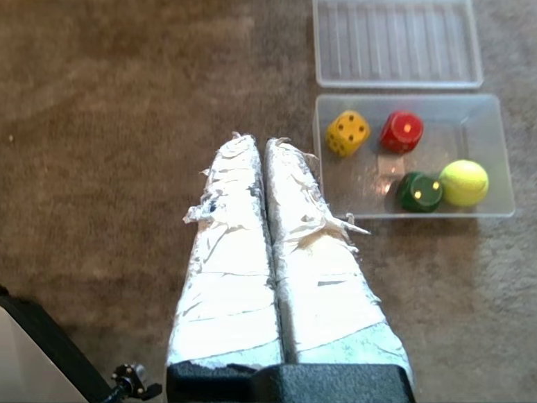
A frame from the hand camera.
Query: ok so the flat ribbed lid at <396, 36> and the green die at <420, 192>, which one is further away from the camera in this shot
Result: flat ribbed lid
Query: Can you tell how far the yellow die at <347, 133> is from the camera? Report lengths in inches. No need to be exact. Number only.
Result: 26
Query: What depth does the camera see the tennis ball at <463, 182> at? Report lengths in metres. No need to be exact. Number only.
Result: 0.64
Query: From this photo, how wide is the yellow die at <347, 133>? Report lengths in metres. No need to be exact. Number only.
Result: 0.07
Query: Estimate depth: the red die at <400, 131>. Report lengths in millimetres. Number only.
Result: 665
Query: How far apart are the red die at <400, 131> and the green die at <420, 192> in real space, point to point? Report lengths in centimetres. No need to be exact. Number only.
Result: 10
